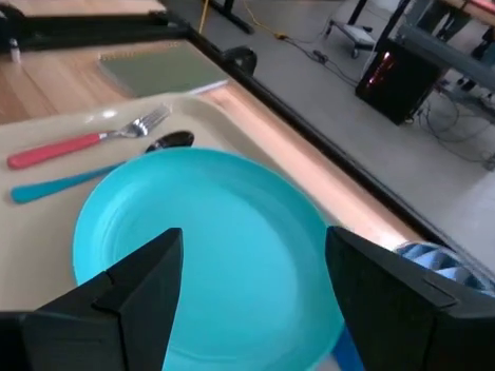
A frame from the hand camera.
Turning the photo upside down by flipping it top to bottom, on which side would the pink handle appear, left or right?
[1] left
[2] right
1
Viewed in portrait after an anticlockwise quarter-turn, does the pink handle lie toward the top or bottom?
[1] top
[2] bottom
2
